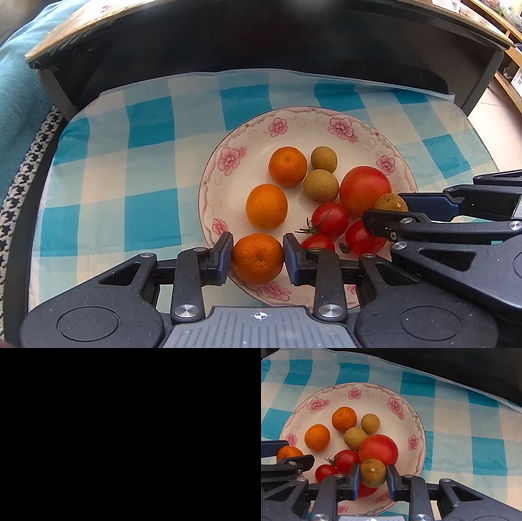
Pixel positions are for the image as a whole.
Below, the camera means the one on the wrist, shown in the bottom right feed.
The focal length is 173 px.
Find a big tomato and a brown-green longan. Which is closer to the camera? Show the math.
Big tomato: pixel (378, 448), depth ≈ 17.8 cm
Brown-green longan: pixel (372, 472), depth ≈ 13.3 cm
Comparison: 13.3 < 17.8
Closer: brown-green longan
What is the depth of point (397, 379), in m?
0.277
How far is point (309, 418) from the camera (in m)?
0.242
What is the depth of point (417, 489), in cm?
8.2
